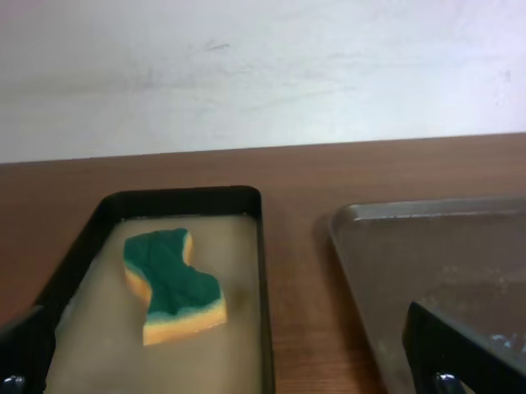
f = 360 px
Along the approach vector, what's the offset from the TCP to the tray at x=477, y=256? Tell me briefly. Close to 8.4 inches.
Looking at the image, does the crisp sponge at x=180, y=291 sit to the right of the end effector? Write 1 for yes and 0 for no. 0
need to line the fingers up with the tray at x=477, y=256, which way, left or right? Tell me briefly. For the tray at x=477, y=256, it's right.
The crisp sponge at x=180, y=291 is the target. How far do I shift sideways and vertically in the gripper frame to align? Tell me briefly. Move 1.6 inches left and 5.0 inches down.
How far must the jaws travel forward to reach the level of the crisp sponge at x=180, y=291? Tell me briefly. Still 6.3 inches.
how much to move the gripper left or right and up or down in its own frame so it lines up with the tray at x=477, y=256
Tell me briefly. The gripper should go 9.4 inches right and 5.1 inches down.
